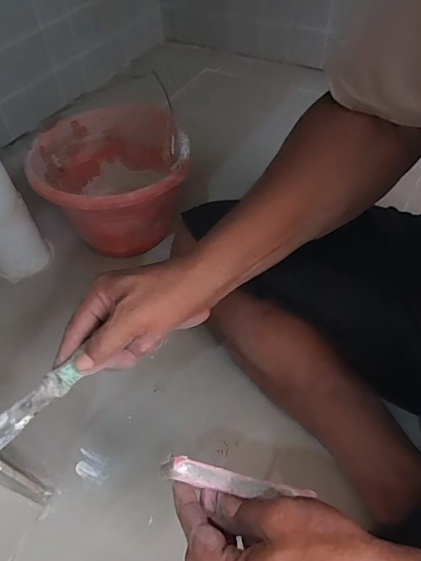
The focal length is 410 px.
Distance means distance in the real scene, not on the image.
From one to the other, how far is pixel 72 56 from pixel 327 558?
3.544 feet

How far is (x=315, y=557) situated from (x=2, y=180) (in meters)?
0.58

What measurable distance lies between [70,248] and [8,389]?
9.88 inches

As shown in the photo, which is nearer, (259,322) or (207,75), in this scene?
(259,322)

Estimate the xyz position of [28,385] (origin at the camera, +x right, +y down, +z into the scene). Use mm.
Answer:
(-262, 153, 566)

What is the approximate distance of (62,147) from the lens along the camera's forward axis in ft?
2.27

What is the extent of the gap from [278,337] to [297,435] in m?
0.14

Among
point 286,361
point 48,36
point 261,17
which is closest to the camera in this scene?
point 286,361

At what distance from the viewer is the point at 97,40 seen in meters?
1.02

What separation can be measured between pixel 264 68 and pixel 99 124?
59.2 cm

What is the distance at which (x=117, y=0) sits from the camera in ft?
3.39

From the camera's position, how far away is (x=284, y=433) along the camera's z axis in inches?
19.97

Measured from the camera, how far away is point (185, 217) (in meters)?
0.55

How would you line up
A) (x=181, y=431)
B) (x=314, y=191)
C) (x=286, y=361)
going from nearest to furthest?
(x=314, y=191)
(x=286, y=361)
(x=181, y=431)

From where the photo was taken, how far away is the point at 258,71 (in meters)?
1.11

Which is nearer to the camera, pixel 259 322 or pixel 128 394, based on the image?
pixel 259 322

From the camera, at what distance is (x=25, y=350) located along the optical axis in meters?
0.61

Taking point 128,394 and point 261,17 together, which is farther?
point 261,17

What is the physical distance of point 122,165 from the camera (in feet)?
2.47

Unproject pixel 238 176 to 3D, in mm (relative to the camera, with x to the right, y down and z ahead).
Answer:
(56, -213, 887)

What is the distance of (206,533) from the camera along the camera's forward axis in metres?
0.27

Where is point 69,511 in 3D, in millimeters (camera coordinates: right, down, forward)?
(-163, 267, 445)

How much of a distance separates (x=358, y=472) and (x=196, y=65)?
1089mm
